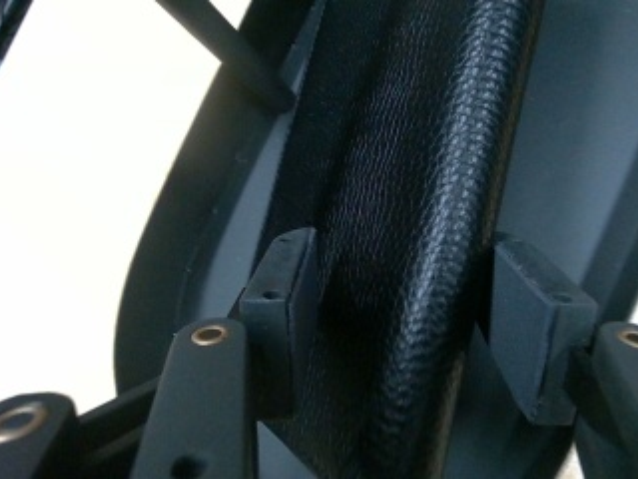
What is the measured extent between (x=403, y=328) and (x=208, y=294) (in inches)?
4.63

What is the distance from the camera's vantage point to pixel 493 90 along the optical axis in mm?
89

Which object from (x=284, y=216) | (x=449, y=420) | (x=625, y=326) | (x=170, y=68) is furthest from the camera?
(x=170, y=68)

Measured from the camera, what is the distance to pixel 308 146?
0.15 m

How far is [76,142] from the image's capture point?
0.25 m

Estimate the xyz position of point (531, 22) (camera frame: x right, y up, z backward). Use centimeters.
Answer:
(4.7, 4.8, -9.2)

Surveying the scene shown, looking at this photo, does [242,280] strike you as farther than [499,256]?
Yes

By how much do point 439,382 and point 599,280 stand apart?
0.07 m

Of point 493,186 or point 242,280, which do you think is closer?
point 493,186

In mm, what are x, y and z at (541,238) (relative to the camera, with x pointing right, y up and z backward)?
(72, 0, -135)

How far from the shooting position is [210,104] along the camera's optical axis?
169 millimetres

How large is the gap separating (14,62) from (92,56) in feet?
0.23

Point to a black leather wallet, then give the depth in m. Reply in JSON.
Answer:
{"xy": [411, 150], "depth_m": 0.096}

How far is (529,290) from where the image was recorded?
7.4cm

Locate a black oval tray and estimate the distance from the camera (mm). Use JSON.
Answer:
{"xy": [579, 120], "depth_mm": 137}

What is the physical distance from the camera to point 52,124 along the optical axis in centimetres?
26.0

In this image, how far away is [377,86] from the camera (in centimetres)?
11.6

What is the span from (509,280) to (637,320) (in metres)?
0.07

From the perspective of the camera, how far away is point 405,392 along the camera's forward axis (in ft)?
0.28
